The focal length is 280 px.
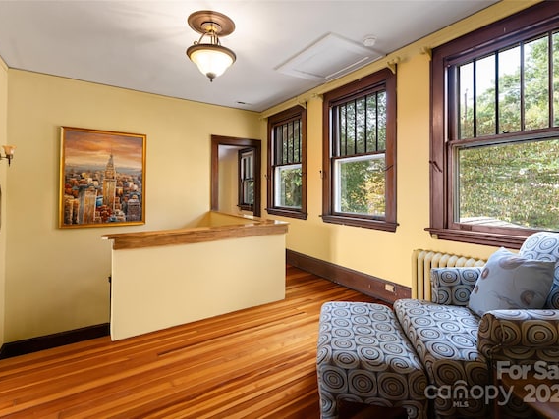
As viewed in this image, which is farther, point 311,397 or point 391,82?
point 391,82

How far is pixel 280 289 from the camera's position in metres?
3.30

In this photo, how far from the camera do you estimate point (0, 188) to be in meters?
3.27

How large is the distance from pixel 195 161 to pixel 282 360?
3746mm

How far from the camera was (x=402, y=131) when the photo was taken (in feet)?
10.0

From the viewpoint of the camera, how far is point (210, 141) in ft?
16.7

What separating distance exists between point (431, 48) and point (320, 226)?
249cm

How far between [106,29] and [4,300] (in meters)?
3.41

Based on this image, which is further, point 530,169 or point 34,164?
point 34,164

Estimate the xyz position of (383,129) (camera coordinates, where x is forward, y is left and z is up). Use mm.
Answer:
(3336, -1229, 949)

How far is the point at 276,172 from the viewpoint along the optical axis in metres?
5.38

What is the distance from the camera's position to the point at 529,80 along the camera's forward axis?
2192mm

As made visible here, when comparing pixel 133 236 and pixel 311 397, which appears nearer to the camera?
pixel 311 397

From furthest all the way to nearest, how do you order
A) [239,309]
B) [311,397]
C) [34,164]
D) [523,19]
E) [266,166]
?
[266,166], [34,164], [239,309], [523,19], [311,397]

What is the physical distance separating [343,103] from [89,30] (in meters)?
2.89

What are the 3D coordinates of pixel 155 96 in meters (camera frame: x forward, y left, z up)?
(4.53, 1.95, 1.78)

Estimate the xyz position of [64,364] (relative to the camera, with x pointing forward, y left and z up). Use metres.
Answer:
(2.11, 1.57, -1.14)

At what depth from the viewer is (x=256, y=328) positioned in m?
2.64

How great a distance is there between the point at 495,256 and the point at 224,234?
88.5 inches

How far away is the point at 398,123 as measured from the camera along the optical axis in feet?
10.2

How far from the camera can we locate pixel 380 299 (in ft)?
10.8

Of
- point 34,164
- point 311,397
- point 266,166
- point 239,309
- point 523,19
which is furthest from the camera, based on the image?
point 266,166

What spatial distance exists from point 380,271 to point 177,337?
2.26 metres
